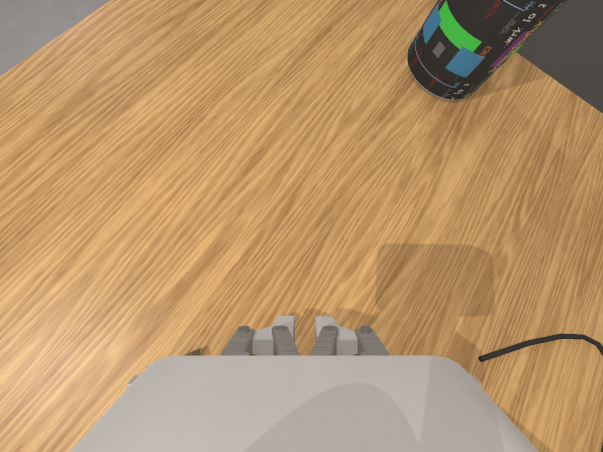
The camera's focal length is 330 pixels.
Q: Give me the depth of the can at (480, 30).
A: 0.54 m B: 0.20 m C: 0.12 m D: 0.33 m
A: B
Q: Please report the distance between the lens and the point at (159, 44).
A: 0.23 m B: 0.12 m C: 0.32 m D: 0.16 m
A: A
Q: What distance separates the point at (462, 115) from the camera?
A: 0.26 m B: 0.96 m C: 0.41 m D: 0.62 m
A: A
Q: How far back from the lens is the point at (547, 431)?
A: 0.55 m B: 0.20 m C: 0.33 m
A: B
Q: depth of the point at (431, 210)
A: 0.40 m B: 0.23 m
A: B
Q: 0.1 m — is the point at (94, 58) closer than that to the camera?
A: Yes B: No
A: B
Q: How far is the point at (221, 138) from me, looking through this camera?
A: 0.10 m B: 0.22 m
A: B
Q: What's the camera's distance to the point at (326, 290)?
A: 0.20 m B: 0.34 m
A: A
